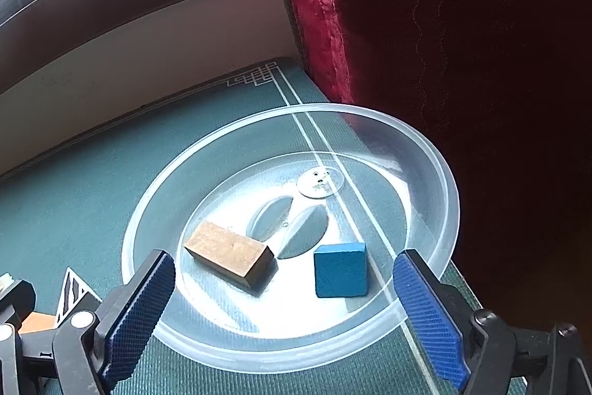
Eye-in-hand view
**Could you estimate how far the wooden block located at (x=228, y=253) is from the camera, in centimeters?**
Approximately 20 centimeters.

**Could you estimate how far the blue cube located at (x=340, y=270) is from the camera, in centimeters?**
Approximately 17 centimeters.

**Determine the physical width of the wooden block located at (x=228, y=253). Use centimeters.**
Maybe 3 centimeters.

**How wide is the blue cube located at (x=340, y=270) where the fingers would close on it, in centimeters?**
Something like 3 centimeters.

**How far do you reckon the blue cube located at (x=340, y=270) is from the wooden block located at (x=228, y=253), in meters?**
Estimated: 0.07 meters.

